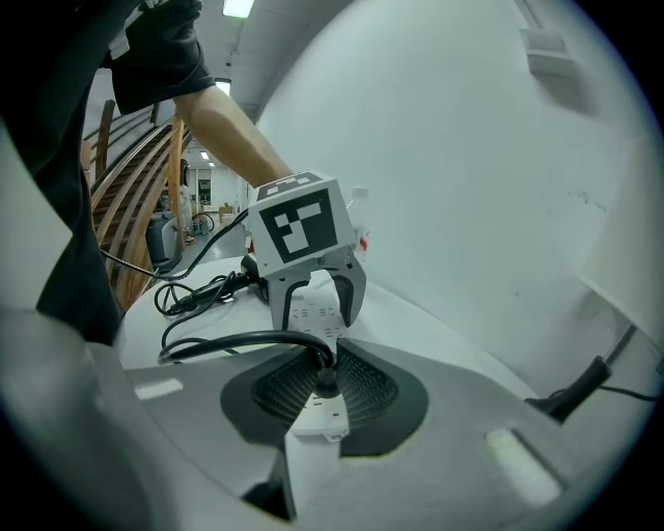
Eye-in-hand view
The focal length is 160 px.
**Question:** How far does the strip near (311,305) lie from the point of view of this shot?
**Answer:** 257 mm

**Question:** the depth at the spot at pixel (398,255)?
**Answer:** 358 mm

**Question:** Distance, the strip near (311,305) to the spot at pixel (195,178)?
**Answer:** 6265 mm

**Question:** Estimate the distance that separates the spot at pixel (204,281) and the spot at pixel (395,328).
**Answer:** 432 mm

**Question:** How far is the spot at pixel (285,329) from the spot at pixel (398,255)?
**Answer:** 295 mm

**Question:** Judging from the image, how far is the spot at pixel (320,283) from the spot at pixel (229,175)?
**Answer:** 5571 mm

